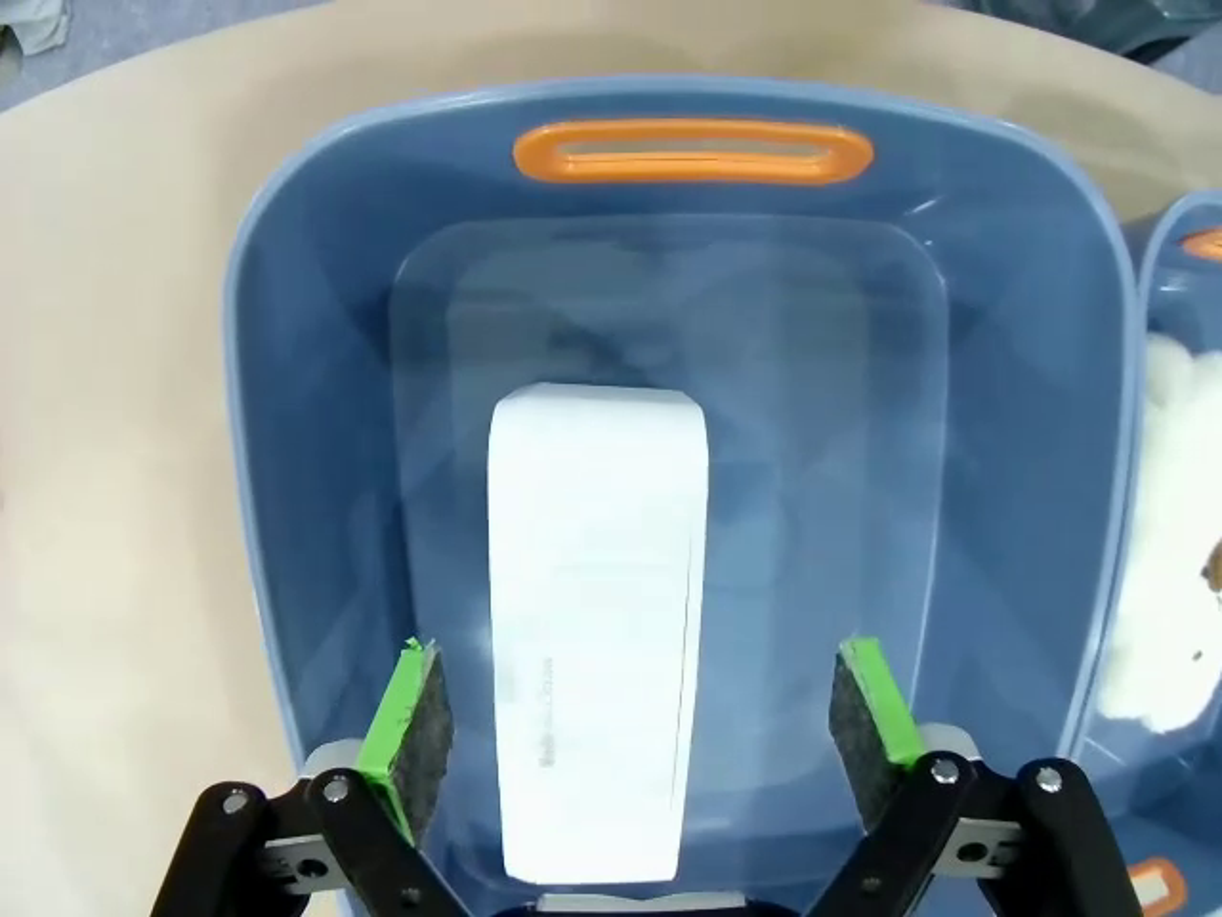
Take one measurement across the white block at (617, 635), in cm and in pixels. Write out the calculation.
Actual size ~ 4.9 cm
Endpoints: (491, 635), (699, 635)
Apparent size = 699 - 491 = 208 px
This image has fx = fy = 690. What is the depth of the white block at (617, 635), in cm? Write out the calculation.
Depth = focal length * actual size / apparent size = 690 * 4.9 / 208 = 16.3 cm
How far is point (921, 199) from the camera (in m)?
0.18
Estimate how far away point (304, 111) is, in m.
0.20
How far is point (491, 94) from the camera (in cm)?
11.7
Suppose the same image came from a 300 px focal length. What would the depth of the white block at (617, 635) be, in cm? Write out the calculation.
Depth = focal length * actual size / apparent size = 300 * 4.9 / 208 = 7.1 cm
